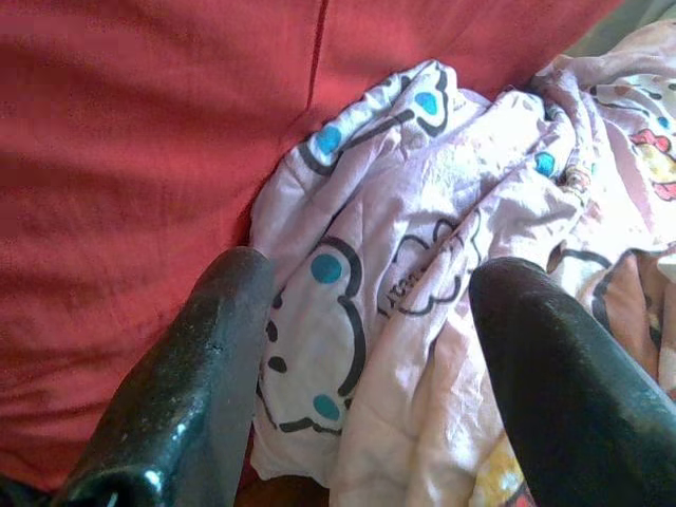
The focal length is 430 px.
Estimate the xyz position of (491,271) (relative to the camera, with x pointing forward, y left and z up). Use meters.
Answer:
(0.097, -0.035, -0.005)

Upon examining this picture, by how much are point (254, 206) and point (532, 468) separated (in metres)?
0.326

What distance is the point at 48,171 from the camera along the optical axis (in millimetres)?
182

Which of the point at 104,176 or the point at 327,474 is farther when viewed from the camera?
the point at 327,474

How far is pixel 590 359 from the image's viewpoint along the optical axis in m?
0.063

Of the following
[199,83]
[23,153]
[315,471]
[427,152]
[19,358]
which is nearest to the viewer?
[23,153]

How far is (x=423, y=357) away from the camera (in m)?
0.346

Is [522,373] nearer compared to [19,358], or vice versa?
[522,373]

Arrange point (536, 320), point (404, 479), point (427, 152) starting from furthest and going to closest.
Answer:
point (427, 152), point (404, 479), point (536, 320)

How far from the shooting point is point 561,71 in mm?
756

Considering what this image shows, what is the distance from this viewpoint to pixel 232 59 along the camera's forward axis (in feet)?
0.675

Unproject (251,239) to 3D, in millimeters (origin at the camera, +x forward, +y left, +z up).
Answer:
(391, 80, 11)

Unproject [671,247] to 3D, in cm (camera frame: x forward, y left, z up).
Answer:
(38.2, -30.2, 0.3)

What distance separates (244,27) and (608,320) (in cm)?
34.5

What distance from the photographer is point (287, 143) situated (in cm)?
33.2

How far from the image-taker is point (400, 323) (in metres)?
0.354

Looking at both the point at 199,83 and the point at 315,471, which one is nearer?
the point at 199,83

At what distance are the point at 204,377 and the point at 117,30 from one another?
0.493ft

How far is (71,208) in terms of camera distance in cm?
20.8

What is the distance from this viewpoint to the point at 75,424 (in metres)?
0.374

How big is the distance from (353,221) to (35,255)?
0.228m

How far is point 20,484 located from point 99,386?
0.552 ft

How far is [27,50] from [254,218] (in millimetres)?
241
